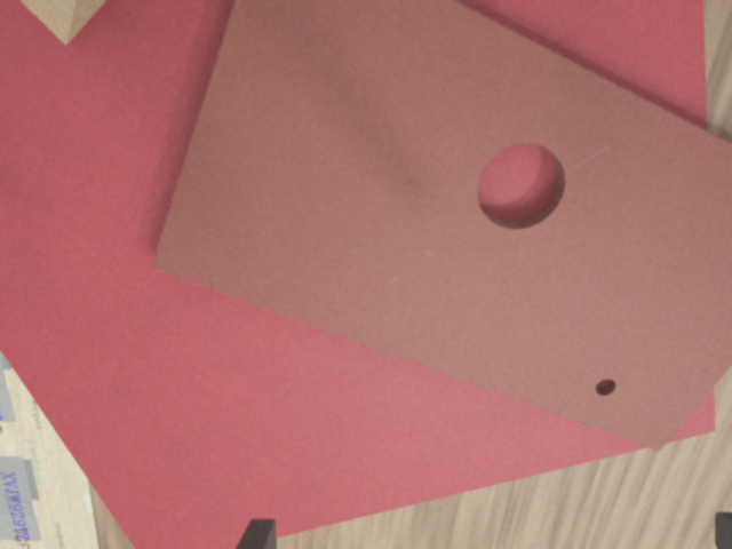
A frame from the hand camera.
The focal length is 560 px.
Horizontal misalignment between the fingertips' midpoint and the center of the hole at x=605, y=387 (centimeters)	6.7
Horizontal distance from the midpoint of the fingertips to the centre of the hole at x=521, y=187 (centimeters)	6.6
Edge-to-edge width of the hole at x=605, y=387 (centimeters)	0.8
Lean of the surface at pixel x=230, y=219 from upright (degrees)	90
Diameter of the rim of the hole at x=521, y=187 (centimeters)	2.9
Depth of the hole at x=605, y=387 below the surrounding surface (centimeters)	0.5
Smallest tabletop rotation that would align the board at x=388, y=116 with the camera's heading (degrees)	61
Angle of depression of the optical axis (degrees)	65
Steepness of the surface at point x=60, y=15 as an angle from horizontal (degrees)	47
